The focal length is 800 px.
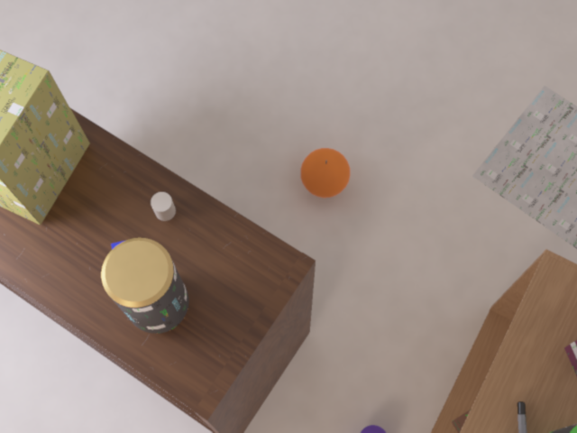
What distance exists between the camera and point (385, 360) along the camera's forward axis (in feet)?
3.875

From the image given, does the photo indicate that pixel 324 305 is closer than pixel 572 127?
Yes

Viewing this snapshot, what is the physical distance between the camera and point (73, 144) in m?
0.864

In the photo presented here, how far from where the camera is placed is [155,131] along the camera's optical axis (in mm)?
1314

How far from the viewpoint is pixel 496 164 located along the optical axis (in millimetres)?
1288

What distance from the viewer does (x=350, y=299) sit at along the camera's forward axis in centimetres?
121.4

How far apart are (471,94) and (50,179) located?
759 mm

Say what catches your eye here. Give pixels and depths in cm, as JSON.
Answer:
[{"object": "can", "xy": [145, 285], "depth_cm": 71.9}]

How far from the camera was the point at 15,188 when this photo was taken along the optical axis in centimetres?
78.4

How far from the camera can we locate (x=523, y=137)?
1.304 m

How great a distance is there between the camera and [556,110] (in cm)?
132.1

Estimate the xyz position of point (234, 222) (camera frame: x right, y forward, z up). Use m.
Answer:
(-0.058, 0.869, -0.006)

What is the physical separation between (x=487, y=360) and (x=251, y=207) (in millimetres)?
426

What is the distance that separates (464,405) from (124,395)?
0.493 m

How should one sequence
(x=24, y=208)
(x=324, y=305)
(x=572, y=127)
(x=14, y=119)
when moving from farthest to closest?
(x=572, y=127) > (x=324, y=305) > (x=24, y=208) > (x=14, y=119)

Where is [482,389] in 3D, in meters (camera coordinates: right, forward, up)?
(0.214, 0.887, -0.191)

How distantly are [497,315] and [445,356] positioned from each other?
10.0cm

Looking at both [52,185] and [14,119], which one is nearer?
[14,119]
